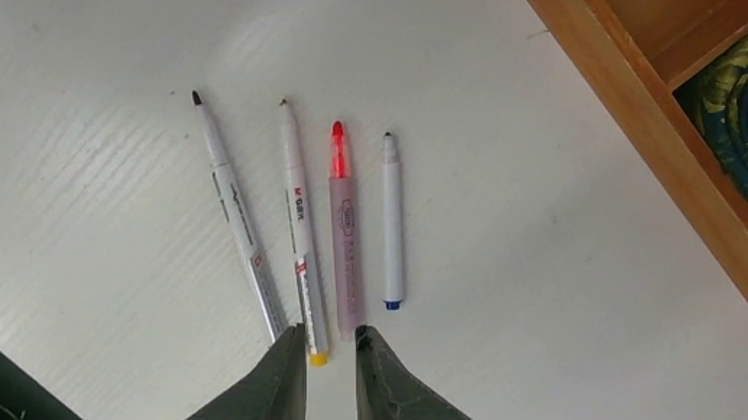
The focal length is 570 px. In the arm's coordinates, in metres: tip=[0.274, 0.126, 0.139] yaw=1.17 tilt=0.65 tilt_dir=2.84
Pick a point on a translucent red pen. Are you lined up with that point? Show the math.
Translucent red pen: pixel (345, 232)
Going straight down, the gripper lands at: (350, 246)
Offset right in the image ≈ -0.003 m
Offset up in the image ≈ 0.006 m
Image right, in the arm's axes = (cos(yaw), sin(yaw)) = (cos(1.17), sin(1.17)) = (0.390, 0.921)
Image up, in the arm's axes = (-sin(yaw), cos(yaw)) = (-0.921, 0.390)
Move = offset right × image right + offset up × image up = -0.003 × (0.390, 0.921) + 0.006 × (-0.921, 0.390) = (-0.007, 0.000) m
New position = tip + move = (0.274, 0.126) + (-0.007, 0.000) = (0.267, 0.126) m
Length of the move = √((-0.007)² + 0.000²) = 0.007 m
Lined up (within 0.02 m)? 0.007 < 0.02, so yes
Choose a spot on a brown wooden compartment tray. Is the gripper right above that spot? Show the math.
Brown wooden compartment tray: pixel (644, 0)
Going straight down, the gripper lands at: (350, 246)
Offset right in the image ≈ 0.123 m
Offset up in the image ≈ 0.107 m
Image right, in the arm's axes = (cos(yaw), sin(yaw)) = (cos(1.17), sin(1.17)) = (0.390, 0.921)
Image up, in the arm's axes = (-sin(yaw), cos(yaw)) = (-0.921, 0.390)
Move = offset right × image right + offset up × image up = 0.123 × (0.390, 0.921) + 0.107 × (-0.921, 0.390) = (-0.051, 0.155) m
New position = tip + move = (0.274, 0.126) + (-0.051, 0.155) = (0.223, 0.281) m
Length of the move = √((-0.051)² + 0.155²) = 0.163 m
Lined up (within 0.02 m)? 0.163 ≥ 0.02, so no
